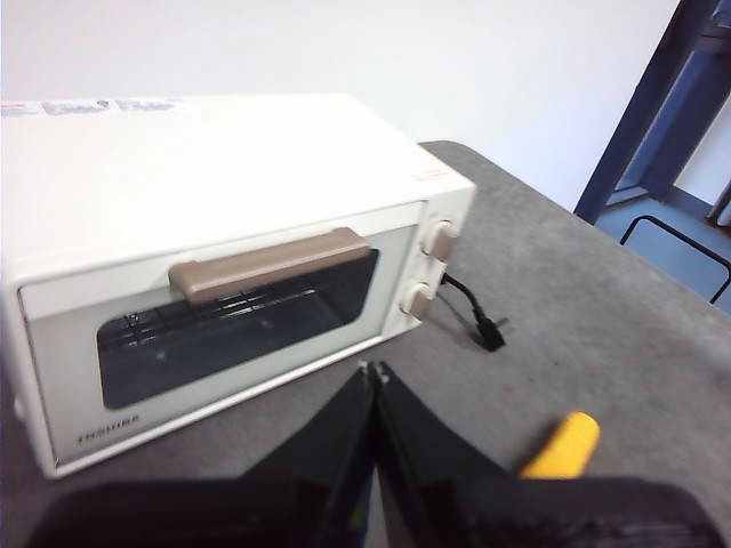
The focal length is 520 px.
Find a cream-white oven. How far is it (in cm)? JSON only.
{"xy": [207, 248], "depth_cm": 31.6}
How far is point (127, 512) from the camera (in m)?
0.053
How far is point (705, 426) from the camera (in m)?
0.585
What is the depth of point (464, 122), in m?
1.090
